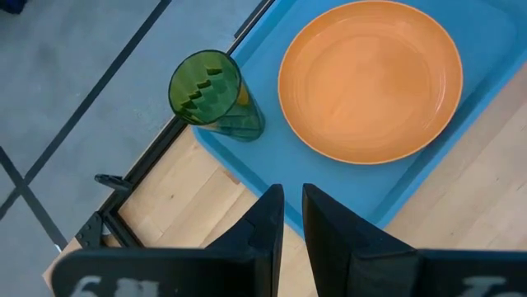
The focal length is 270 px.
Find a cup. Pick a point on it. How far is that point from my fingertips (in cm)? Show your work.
Where the fingertips would meet: at (290, 197), depth ≈ 11.0 cm
Cup: at (210, 95), depth ≈ 35.5 cm
Forward = object depth − fingertip depth = 35.5 − 11.0 = 24.5 cm
Right of the fingertips ≈ -8.4 cm
Down from the fingertips ≈ -9.3 cm
Distance = √(forward² + right² + down²) = √(24.5² + (-8.4)² + (-9.3)²) = 27.5 cm
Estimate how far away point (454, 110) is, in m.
0.34
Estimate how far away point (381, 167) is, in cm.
38.1
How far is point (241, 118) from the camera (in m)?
0.33
